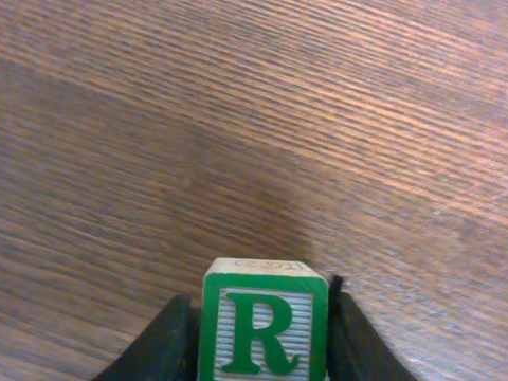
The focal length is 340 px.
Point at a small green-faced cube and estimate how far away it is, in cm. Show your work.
Pixel: (266, 295)
Edge pixels: (202, 319), (326, 323)
Span in pixels = √((326 - 202)² + (323 - 319)²) = 124 px
True span ≈ 2.8 cm
Depth = focal length × true span / span in pixels = 340 × 2.8 / 124 = 7.7 cm
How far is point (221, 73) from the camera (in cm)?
12.2
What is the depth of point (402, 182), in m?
0.12
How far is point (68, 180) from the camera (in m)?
0.12
